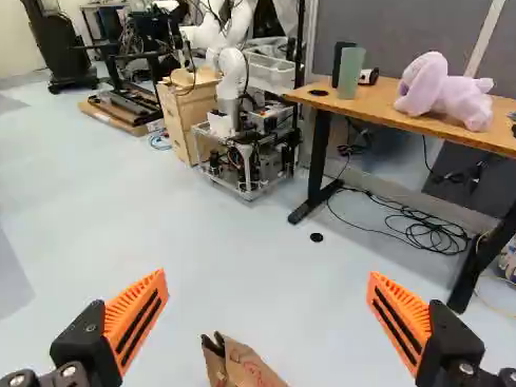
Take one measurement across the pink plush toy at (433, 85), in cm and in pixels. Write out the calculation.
True size ≈ 28.8 cm
Edges: (402, 78), (490, 99)
Size in the image = √((490 - 402)² + (99 - 78)²) = 90 px
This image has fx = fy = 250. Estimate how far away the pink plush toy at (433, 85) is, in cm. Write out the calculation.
Depth = focal length × true size / size in the image = 250 × 28.8 / 90 = 80.0 cm
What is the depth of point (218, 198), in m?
1.703
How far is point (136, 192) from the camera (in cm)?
175.0
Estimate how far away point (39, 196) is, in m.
1.705
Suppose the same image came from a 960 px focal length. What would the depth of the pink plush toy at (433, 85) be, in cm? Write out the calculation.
Depth = focal length × true size / size in the image = 960 × 28.8 / 90 = 307.2 cm
